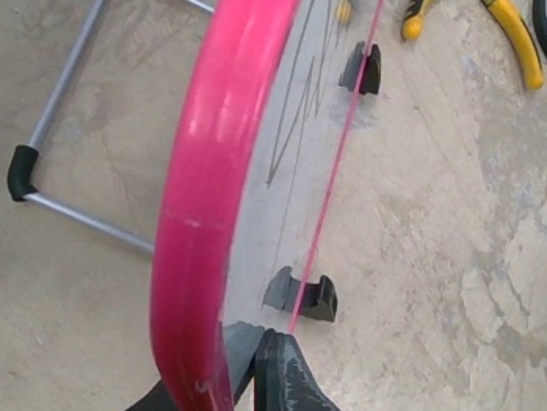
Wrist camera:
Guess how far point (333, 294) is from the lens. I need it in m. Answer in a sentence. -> Point (333, 294) appears at a camera distance of 0.349 meters.
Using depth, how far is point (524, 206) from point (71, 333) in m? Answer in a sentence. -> The distance from point (524, 206) to point (71, 333) is 0.303 meters.
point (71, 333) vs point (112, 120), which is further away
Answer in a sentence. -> Between point (112, 120) and point (71, 333), the one that lies farther from the camera is point (112, 120).
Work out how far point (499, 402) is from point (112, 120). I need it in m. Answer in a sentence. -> Measured in 3D, the distance from point (499, 402) to point (112, 120) is 0.270 meters.
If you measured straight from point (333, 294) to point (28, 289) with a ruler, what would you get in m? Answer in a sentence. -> The real-world distance between point (333, 294) and point (28, 289) is approximately 0.149 meters.
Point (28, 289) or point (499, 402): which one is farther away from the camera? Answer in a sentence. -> Depth comparison of point (28, 289) and point (499, 402): the farther is point (499, 402).
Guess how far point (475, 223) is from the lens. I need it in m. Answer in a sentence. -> Point (475, 223) appears at a camera distance of 0.426 meters.
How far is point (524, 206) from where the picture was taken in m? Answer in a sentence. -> In this image, the depth of point (524, 206) is roughly 0.449 meters.
